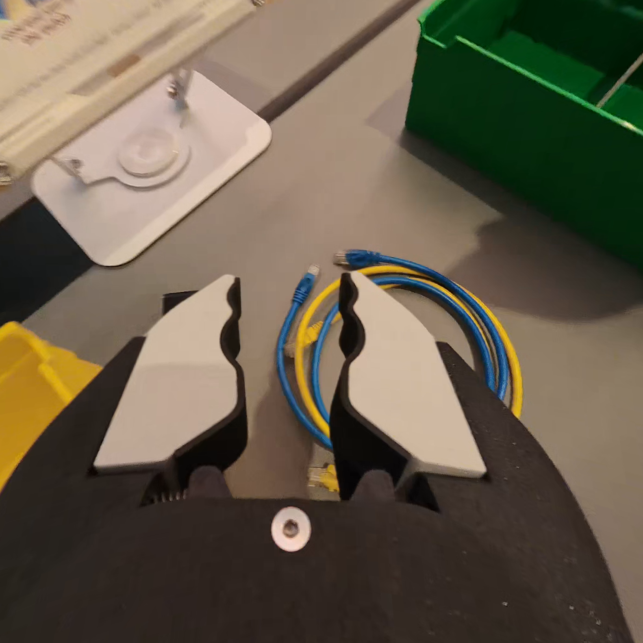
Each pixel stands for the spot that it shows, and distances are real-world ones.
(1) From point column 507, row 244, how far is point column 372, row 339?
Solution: 27.0 centimetres
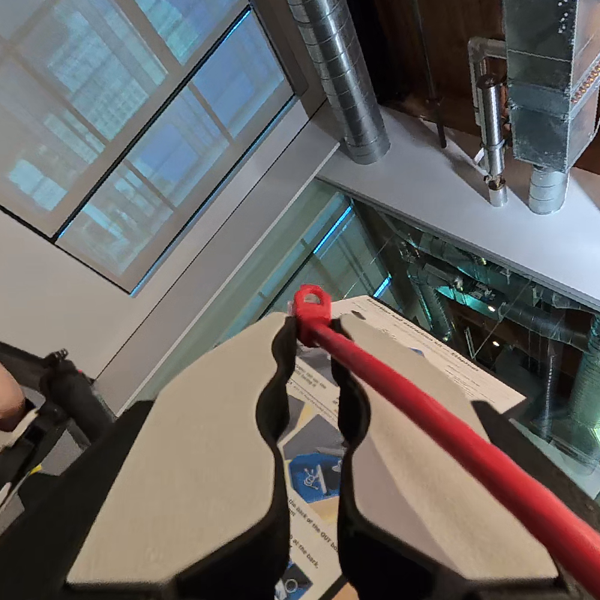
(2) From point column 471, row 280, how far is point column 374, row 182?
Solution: 153.8 centimetres
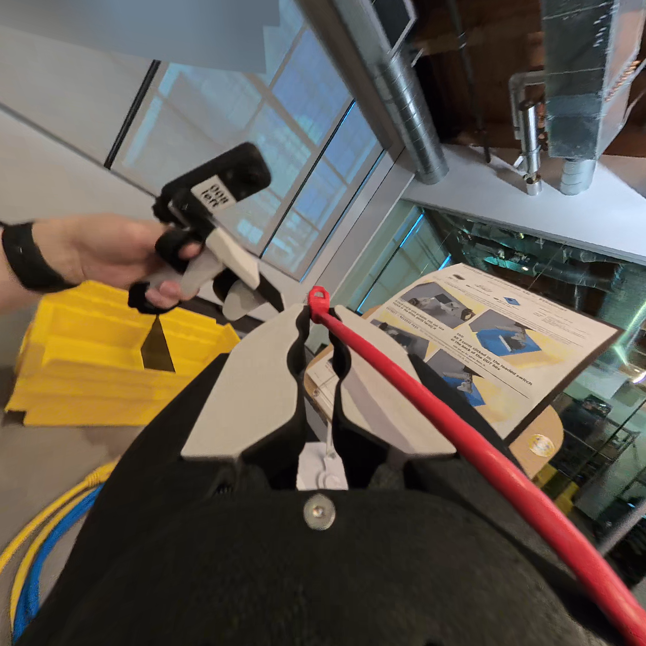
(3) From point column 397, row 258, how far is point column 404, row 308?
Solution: 453.6 centimetres
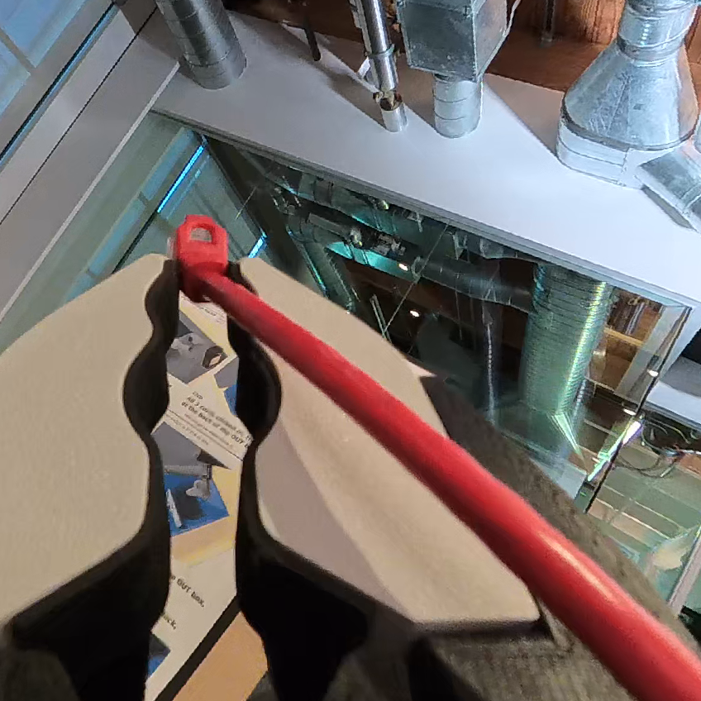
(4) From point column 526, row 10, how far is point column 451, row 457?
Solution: 366.2 centimetres
